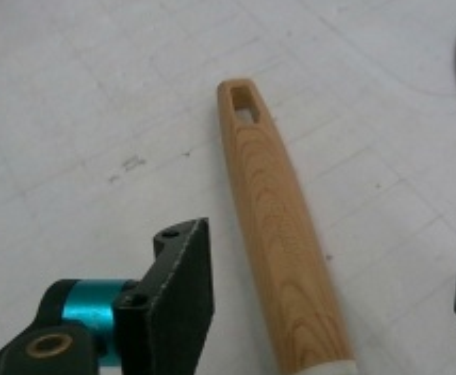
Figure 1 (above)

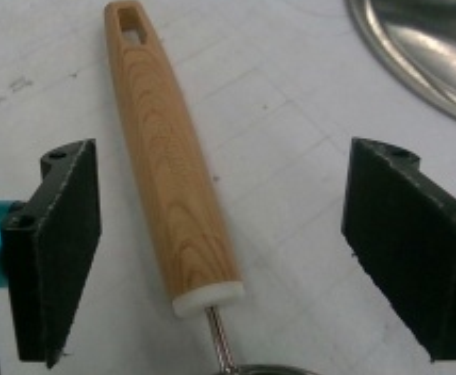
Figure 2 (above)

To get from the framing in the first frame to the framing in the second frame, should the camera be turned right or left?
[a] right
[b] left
a
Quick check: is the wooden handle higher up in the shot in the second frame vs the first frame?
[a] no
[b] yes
b
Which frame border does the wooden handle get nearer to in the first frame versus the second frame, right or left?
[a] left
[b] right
b
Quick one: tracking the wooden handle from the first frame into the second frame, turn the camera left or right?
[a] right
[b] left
b
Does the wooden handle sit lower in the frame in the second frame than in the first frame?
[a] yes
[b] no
b
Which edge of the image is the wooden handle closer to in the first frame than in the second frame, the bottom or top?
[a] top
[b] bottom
b
